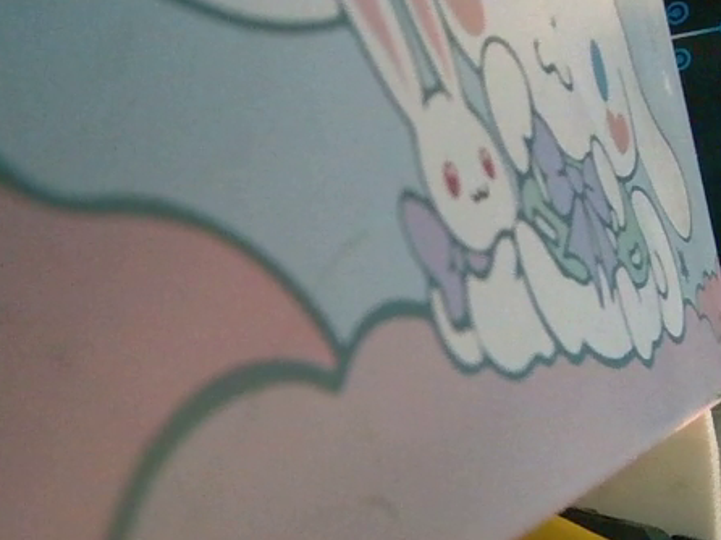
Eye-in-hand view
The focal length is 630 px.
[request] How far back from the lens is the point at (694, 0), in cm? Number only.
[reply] 49.9
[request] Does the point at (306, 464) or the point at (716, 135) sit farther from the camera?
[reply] point at (716, 135)
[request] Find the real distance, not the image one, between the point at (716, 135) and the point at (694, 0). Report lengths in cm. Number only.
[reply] 10.8
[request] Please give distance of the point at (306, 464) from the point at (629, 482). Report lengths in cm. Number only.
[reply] 15.0
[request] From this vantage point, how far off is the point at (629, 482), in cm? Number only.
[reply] 16.4
